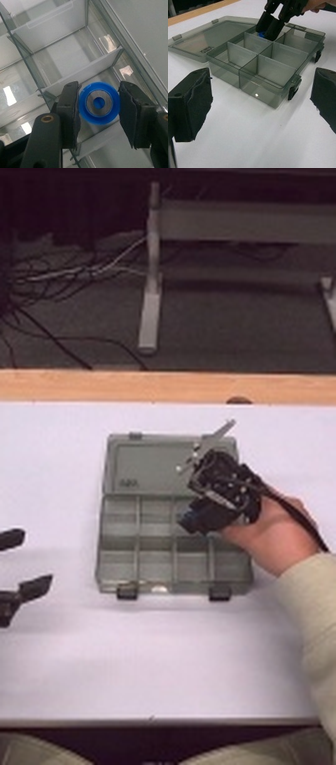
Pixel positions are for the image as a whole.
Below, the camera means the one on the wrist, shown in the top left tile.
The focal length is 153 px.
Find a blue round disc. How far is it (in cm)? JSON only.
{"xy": [98, 117], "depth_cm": 8.8}
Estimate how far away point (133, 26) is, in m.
0.153
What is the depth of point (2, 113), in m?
0.099
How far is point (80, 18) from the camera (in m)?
0.135
